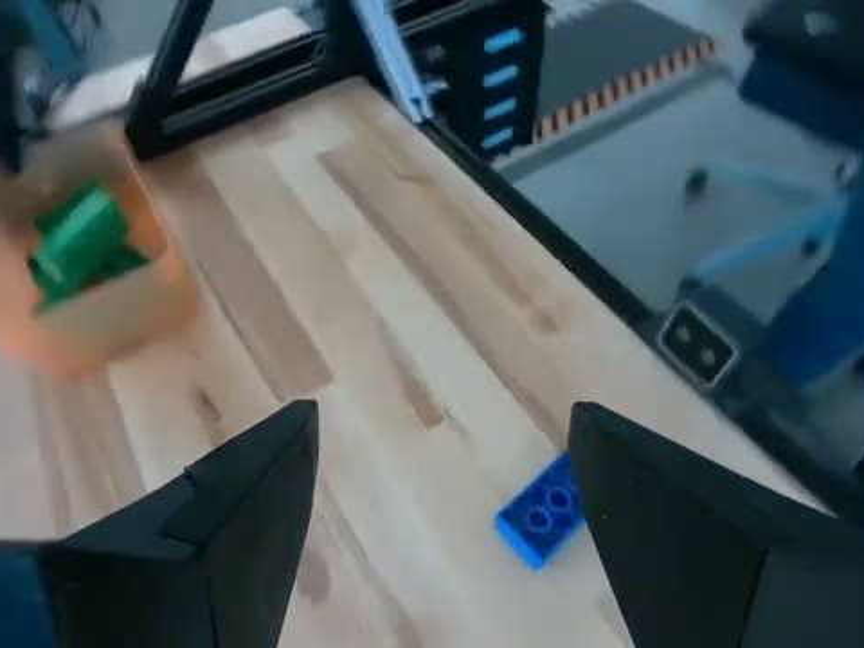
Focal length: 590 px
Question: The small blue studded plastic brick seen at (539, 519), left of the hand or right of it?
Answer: right

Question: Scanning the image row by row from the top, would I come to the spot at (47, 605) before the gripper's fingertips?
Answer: no

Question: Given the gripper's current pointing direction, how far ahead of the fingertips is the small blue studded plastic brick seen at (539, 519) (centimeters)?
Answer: ~15.7 cm

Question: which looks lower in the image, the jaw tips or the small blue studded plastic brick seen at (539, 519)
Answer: the small blue studded plastic brick seen at (539, 519)

